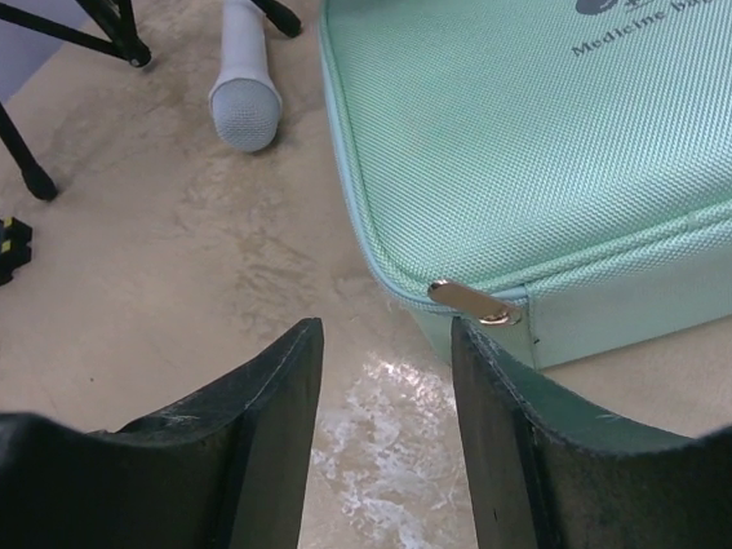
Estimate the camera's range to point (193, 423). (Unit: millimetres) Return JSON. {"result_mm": 74}
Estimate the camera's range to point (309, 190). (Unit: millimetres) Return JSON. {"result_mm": 339}
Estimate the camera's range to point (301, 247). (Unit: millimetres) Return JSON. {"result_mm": 320}
